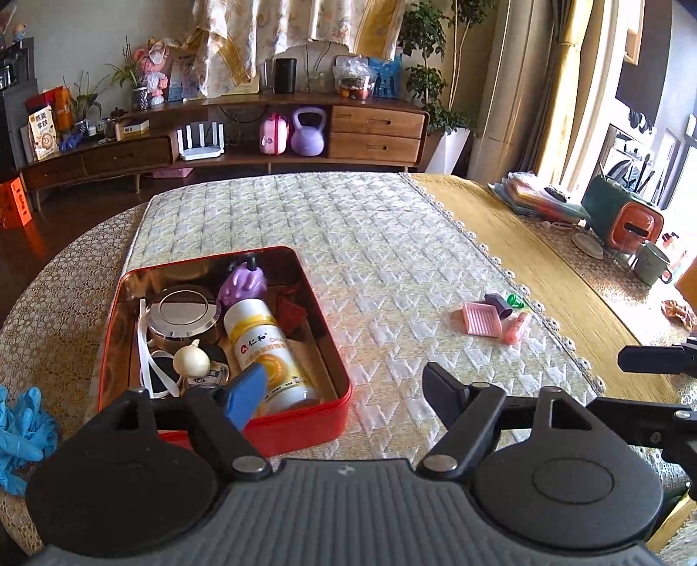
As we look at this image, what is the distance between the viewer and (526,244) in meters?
0.522

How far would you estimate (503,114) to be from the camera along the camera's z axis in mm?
1513

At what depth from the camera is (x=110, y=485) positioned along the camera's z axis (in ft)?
0.141

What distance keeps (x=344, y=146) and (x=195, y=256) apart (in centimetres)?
140.7

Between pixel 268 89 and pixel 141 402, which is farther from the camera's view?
pixel 268 89

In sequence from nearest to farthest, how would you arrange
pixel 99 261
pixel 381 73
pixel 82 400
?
pixel 82 400, pixel 99 261, pixel 381 73

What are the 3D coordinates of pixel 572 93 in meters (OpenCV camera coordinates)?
(1.217, -1.055, 1.189)

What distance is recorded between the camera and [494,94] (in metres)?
1.483

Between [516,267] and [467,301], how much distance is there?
0.479 feet

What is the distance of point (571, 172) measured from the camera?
1.478 metres

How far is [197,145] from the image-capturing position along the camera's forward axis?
1586 mm

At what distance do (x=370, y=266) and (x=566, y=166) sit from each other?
1753mm

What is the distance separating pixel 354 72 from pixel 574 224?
53.39 inches

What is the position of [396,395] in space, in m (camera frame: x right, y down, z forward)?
(0.046, 0.094, 0.279)

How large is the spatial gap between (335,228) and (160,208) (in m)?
0.297

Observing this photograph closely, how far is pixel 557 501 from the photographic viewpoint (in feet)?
0.136

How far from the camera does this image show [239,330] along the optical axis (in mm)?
260

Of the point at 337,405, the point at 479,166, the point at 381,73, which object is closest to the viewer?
the point at 337,405

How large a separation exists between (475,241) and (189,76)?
5.924ft

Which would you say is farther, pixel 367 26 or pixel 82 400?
pixel 367 26

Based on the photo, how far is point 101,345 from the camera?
0.899 feet

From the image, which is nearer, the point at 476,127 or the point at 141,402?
the point at 141,402

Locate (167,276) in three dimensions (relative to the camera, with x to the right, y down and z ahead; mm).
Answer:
(-180, -15, 296)
